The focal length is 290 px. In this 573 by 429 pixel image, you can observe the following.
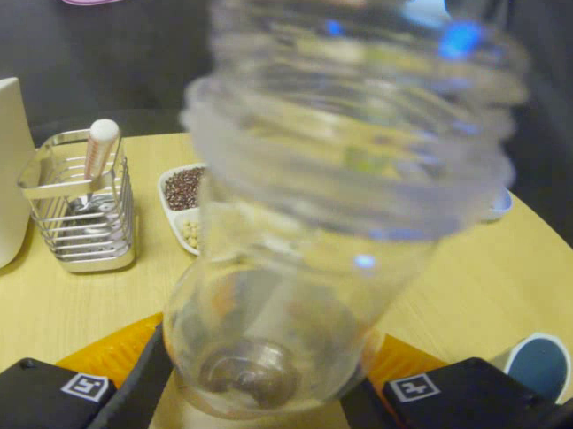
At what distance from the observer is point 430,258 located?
0.27m

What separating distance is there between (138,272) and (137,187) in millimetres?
135

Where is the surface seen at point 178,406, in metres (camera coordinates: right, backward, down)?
(-0.059, -0.123, 0.129)

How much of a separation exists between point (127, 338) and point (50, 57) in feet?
1.92

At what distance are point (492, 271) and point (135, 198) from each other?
15.75 inches

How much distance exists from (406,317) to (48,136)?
0.67m

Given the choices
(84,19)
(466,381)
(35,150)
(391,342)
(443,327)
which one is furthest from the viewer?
(84,19)

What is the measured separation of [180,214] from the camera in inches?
9.87

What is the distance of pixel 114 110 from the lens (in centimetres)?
45.3

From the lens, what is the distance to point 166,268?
219 millimetres

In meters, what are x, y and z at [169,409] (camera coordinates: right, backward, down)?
(-0.063, -0.120, 0.130)

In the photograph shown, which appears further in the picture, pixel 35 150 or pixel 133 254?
pixel 35 150

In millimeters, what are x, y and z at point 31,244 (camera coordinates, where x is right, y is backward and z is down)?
(-250, -203, 38)

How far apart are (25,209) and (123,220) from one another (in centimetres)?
12.4

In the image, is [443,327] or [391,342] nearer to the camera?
[391,342]

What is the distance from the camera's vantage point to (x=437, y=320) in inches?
7.90

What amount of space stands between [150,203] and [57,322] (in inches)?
6.67

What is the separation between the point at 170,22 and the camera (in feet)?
1.26

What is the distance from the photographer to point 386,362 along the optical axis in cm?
9.5

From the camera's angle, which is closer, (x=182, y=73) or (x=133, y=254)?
(x=133, y=254)

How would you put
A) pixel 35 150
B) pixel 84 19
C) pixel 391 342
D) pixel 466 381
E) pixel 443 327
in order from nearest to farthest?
pixel 466 381 < pixel 391 342 < pixel 443 327 < pixel 35 150 < pixel 84 19

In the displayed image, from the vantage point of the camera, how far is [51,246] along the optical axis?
0.16 metres

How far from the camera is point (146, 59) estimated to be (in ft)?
1.36
